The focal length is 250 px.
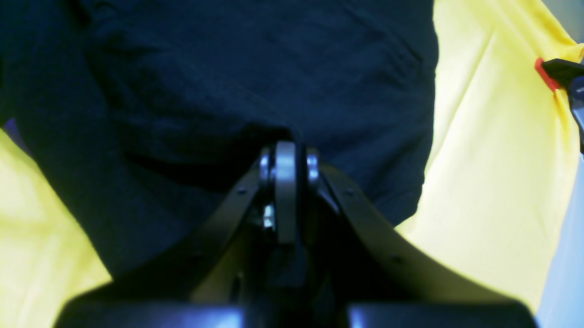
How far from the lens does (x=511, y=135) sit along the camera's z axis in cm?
30.7

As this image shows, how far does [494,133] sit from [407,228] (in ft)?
0.61

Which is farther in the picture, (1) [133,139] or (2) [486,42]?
(2) [486,42]

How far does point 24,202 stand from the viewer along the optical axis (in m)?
0.13

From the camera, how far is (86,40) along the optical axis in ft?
0.47

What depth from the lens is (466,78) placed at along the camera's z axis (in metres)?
0.30

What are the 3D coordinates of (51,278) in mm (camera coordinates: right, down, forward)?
(-130, 62, 132)

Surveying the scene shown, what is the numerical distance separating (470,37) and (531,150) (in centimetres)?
16.5

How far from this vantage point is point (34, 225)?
13.3 cm

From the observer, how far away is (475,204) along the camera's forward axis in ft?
0.85

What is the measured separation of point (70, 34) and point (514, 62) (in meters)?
0.48

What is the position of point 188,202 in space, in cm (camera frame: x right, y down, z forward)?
(-6.1, 2.2, 14.7)

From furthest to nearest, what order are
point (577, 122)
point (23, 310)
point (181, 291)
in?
point (577, 122) > point (23, 310) > point (181, 291)

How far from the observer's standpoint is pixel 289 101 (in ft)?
0.61

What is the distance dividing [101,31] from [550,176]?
19.27 inches

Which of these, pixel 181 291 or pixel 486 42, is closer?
pixel 181 291

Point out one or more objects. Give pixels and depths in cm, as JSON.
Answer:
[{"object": "red clamp", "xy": [543, 72], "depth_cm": 36.3}]

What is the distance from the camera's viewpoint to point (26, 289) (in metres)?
0.13
